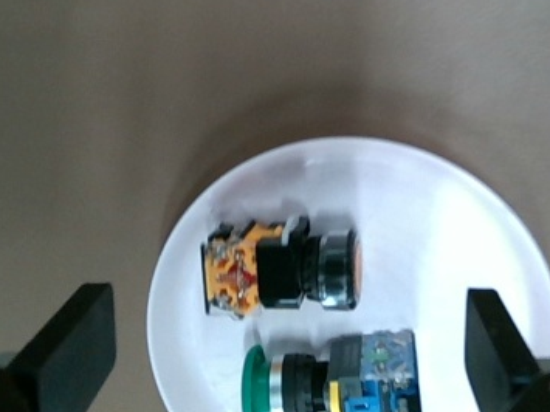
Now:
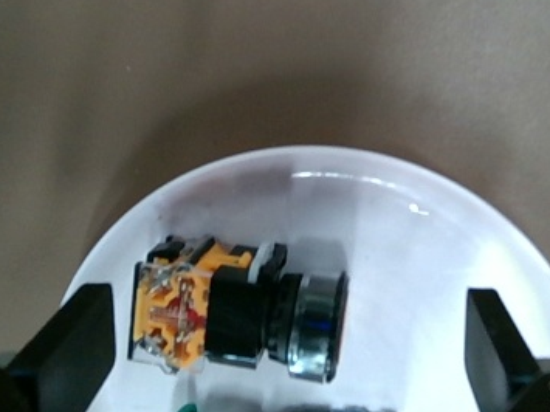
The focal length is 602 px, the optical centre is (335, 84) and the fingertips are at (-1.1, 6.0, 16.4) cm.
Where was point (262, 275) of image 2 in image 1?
[291, 239]
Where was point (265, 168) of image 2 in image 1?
[283, 161]
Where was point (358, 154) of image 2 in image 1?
[350, 140]
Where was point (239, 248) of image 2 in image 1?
[273, 224]
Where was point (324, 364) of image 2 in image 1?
[346, 297]
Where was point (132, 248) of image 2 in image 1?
[195, 237]
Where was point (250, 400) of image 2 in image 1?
[301, 336]
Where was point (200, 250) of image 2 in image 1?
[245, 229]
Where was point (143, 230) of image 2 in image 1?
[201, 221]
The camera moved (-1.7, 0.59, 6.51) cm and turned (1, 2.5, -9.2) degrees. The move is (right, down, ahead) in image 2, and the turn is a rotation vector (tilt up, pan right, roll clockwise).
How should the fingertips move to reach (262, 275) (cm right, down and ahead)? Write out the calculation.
Match in image 1: (291, 239)
Lens distortion: small
Without the rotation = (291, 239) rotated by (-1, -2.5, 9.2) degrees = (239, 240)
Shift in y = 240 - 275 = -35 px
Pixels from centre = 240 - 84 = 156 px
Depth = (focal length · move down - pixels from centre · move ahead) / shift = (602 · 0.59 - 156 · 6.51) / (-35) = (355.18 - 1015.56) / (-35) = -660.38 / (-35) = 18.9 cm
Right of the camera = (x - centre x) · depth / focal length = (262 - 335) · 18.9 / 602 = -2.3 cm
Down from the camera = (y - centre y) · depth / focal length = (275 - 84) · 18.9 / 602 = 6.0 cm
Offset = (right, down, depth) - fingertips = (-2.3, 6.0, 18.9) - (-1.1, 6.0, 16.4) = (-1.2, 0.0, 2.5) cm
Between the fingers? no
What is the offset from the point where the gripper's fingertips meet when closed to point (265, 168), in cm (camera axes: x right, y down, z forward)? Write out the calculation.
Match in image 1: (283, 161)
Lens distortion: small
Without the rotation = (283, 161) rotated by (-1, -2.5, 9.2) degrees = (244, 161)
Shift in x = 244 - 265 = -21 px
Pixels from centre = 244 - 335 = -91 px
Depth = (focal length · move right - pixels from centre · move ahead) / shift = (602 · (-1.7) - (-91) · 6.51) / (-21) = (-1023.4 - (-592.41)) / (-21) = -430.99 / (-21) = 20.5 cm
Right of the camera = (x - centre x) · depth / focal length = (265 - 335) · 20.5 / 602 = -2.4 cm
Down from the camera = (y - centre y) · depth / focal length = (168 - 84) · 20.5 / 602 = 2.9 cm
Offset = (right, down, depth) - fingertips = (-2.4, 2.9, 20.5) - (-1.1, 6.0, 16.4) = (-1.3, -3.1, 4.1) cm
Between the fingers? no
